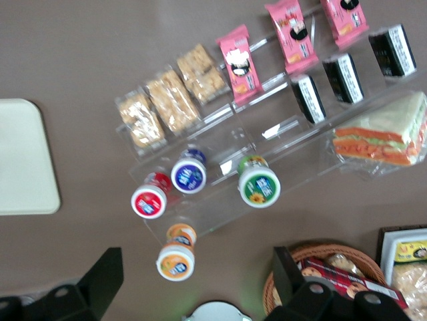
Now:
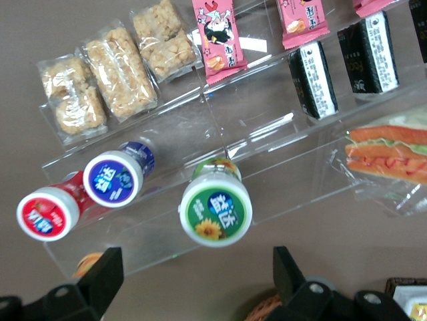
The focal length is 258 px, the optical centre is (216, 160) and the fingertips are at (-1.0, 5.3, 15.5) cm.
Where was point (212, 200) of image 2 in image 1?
[257, 181]
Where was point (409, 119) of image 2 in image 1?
[370, 120]
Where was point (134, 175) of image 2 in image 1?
[202, 172]
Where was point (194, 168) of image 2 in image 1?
[236, 163]
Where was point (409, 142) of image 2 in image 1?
[366, 137]
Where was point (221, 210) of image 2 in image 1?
[263, 186]
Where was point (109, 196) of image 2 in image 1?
[188, 187]
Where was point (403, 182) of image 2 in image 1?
[370, 160]
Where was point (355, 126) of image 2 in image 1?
[339, 125]
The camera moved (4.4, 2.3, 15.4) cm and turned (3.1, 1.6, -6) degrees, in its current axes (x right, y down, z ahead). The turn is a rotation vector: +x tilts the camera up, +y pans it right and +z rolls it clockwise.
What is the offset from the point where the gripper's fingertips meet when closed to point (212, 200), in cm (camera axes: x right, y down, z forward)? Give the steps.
Match in image 1: (257, 181)
Lens distortion: small
Without the rotation = (257, 181) rotated by (-3.1, -1.6, 6) degrees = (247, 199)
Disparity in x = 247 - 212 = 35 px
Pixels from centre = 247 - 216 = 31 px
Depth = (focal length * move right - pixels from centre * move ahead) / disparity = (258 * 4.4 - 31 * 15.4) / 35 = (1135.2 - 477.4) / 35 = 657.8 / 35 = 18.8 cm
Right of the camera = (x - centre x) * depth / focal length = (212 - 216) * 18.8 / 258 = -0.3 cm
Down from the camera = (y - centre y) * depth / focal length = (200 - 160) * 18.8 / 258 = 2.9 cm
Offset = (right, down, depth) - fingertips = (-0.3, 2.9, 18.8) - (-1.0, 5.3, 15.5) = (0.7, -2.4, 3.3) cm
If I closed now, would that point be between the fingertips? no
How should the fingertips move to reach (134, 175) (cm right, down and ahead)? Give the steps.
Match in image 1: (202, 172)
Lens distortion: small
Without the rotation = (202, 172) rotated by (-3.1, -1.6, 6) degrees = (193, 184)
Disparity in x = 193 - 134 = 59 px
Pixels from centre = 193 - 216 = -23 px
Depth = (focal length * move right - pixels from centre * move ahead) / disparity = (258 * 4.4 - (-23) * 15.4) / 59 = (1135.2 - (-354.2)) / 59 = 1489.4 / 59 = 25.2 cm
Right of the camera = (x - centre x) * depth / focal length = (134 - 216) * 25.2 / 258 = -8.0 cm
Down from the camera = (y - centre y) * depth / focal length = (175 - 160) * 25.2 / 258 = 1.5 cm
Offset = (right, down, depth) - fingertips = (-8.0, 1.5, 25.2) - (-1.0, 5.3, 15.5) = (-7.0, -3.8, 9.7) cm
If I closed now, would that point be between the fingertips? no
